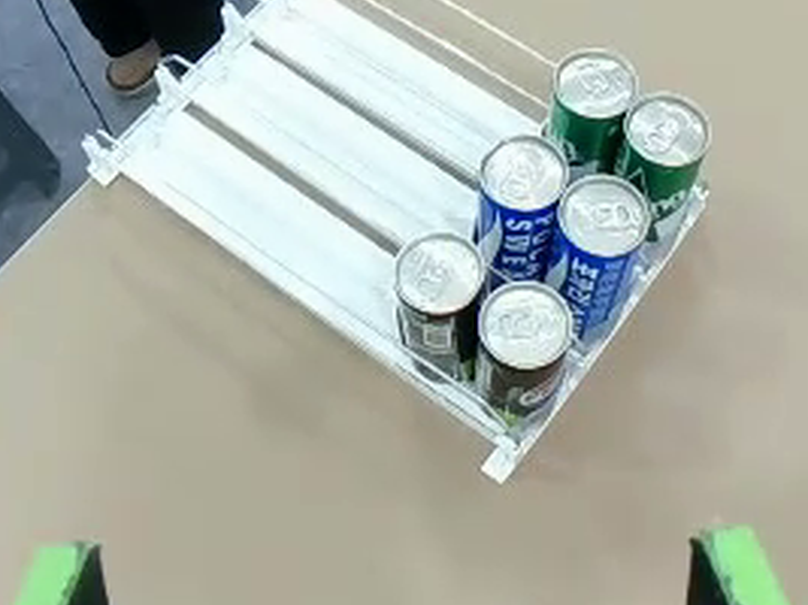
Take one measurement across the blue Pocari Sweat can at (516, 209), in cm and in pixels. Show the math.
Real span ≈ 4.3 cm
Edge pixels: (480, 207), (556, 212)
Span in the image = √((556 - 480)² + (212 - 207)²) = 76 px
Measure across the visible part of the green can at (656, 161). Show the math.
Real span ≈ 4.9 cm
Edge pixels: (620, 152), (699, 172)
Span in the image = √((699 - 620)² + (172 - 152)²) = 81 px
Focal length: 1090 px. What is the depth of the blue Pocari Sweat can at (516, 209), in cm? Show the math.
Depth = focal length · real span / span in the image = 1090 · 4.3 / 76 = 61.7 cm
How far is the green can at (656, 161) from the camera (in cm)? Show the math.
Depth = focal length · real span / span in the image = 1090 · 4.9 / 81 = 65.9 cm
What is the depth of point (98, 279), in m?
0.754
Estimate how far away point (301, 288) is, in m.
0.735
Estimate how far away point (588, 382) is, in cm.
70.6
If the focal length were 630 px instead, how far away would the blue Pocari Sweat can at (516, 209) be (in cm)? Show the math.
Depth = focal length · real span / span in the image = 630 · 4.3 / 76 = 35.6 cm
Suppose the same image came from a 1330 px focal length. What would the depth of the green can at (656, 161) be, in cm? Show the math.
Depth = focal length · real span / span in the image = 1330 · 4.9 / 81 = 80.5 cm
